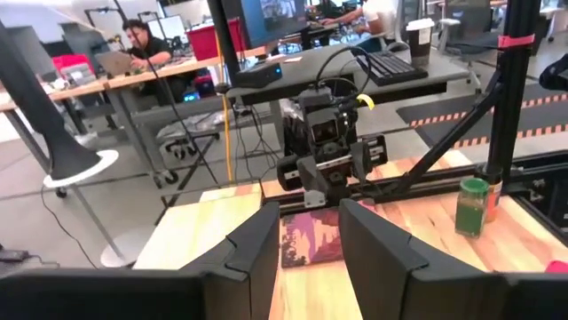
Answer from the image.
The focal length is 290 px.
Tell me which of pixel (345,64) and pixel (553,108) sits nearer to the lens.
Measured from the camera, the closer of pixel (345,64) and pixel (553,108) is pixel (345,64).
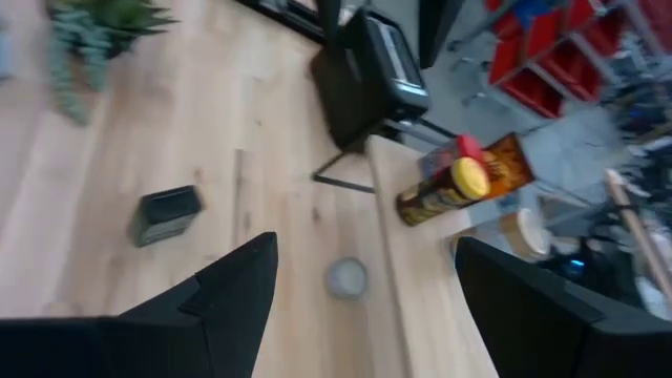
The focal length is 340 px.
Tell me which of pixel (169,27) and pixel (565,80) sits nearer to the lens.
Measured from the camera, the closer of pixel (169,27) and pixel (565,80) is pixel (169,27).
